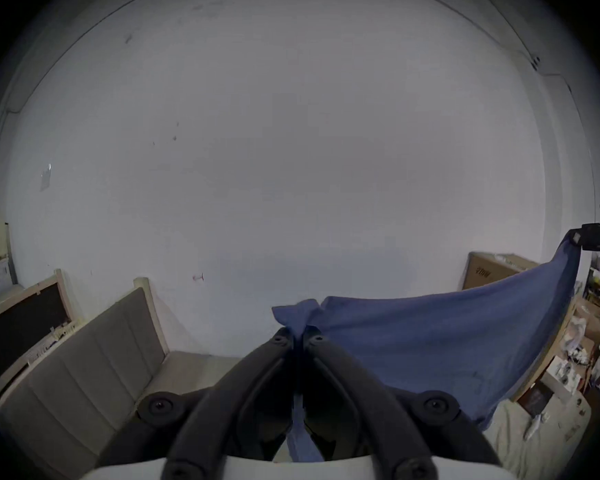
Prompt: Please determine how far apart the point at x=373, y=117 and the point at x=359, y=159 are. [mm] Reply in plain English.
Response: Estimated: 191 millimetres.

Prompt: How far off is the point at x=373, y=117 from whoever took this picture in mm? Reply in plain English.
Response: 619 millimetres.

Prompt: Tell me how far into the scene the point at x=147, y=230 sits, measured from the camera. [mm] Reply in plain English.
Response: 644 millimetres.

Prompt: Compare the point at x=228, y=137 with the point at x=410, y=250: which one is closer to the camera? Reply in plain English.
Response: Closer: the point at x=228, y=137

Prompt: The point at x=410, y=250 is how far from the point at x=228, y=137 in mm? Reply in plain English.
Response: I'd say 823 millimetres.

